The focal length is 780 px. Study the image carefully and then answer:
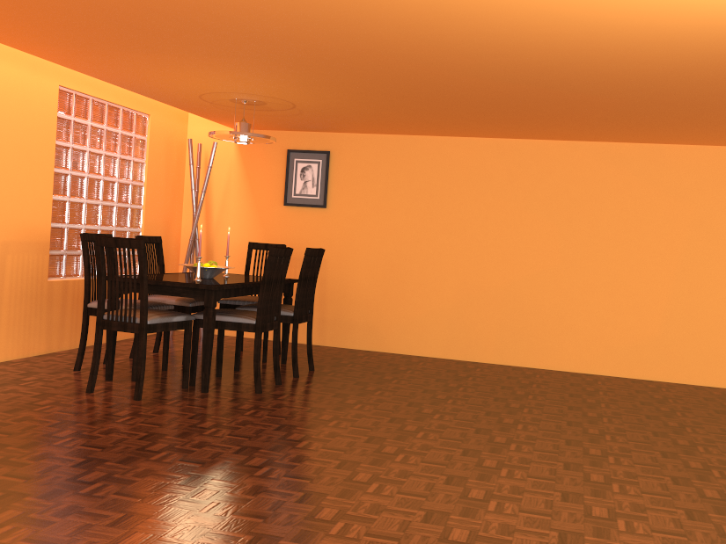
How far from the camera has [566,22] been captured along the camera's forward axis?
283 cm

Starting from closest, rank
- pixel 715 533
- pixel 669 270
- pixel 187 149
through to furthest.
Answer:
1. pixel 715 533
2. pixel 669 270
3. pixel 187 149

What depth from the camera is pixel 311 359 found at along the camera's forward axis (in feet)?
16.6

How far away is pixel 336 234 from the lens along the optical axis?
6.24m

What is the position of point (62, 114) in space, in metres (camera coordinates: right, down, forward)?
(-1.93, -1.01, 5.04)

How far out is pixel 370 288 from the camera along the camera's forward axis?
6.18 m

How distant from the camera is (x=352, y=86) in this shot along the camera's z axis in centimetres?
431

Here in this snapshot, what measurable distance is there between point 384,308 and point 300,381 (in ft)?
5.31

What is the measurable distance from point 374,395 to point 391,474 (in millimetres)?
1465

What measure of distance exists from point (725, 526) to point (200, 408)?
2353mm

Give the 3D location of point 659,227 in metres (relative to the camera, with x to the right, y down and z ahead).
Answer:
(2.14, -0.32, 5.59)

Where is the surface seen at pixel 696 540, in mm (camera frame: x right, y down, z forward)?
(1045, 844, 2428)

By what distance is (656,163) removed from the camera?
558 cm

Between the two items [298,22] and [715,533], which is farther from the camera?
[298,22]

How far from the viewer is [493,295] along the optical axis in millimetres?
5919

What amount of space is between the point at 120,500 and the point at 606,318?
413cm

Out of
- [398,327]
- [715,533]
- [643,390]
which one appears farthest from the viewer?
[398,327]

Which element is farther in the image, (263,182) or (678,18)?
(263,182)

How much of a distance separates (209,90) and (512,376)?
109 inches

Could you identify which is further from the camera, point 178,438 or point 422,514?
point 178,438

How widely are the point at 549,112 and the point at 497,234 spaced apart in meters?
1.41

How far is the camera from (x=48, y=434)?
125 inches

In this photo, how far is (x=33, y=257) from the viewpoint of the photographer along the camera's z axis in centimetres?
487
